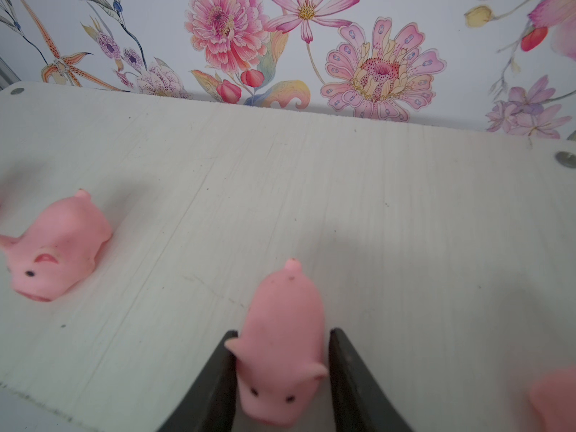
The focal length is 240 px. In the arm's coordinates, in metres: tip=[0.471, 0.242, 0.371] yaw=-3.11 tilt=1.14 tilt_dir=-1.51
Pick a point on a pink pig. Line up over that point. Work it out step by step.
Pink pig: at (52, 254)
Where the gripper would land: (284, 344)
Gap right in the picture ~ -0.099 m
Gap up in the picture ~ 0.028 m
Picture right, in the arm's axes = (cos(yaw), sin(yaw)) = (cos(-3.11), sin(-3.11)) = (-1.000, -0.032)
Picture up, in the arm's axes = (-sin(yaw), cos(yaw)) = (0.032, -1.000)
Move = gap right * picture right + gap up * picture up = -0.099 * (-1.000, -0.032) + 0.028 * (0.032, -1.000) = (0.100, -0.025) m
New position = tip + move = (0.471, 0.242) + (0.100, -0.025) = (0.571, 0.217) m
Length of the move = sqrt(0.100**2 + (-0.025)**2) = 0.103 m
Lined up before moving (within 0.02 m)? 0.103 >= 0.02, so no
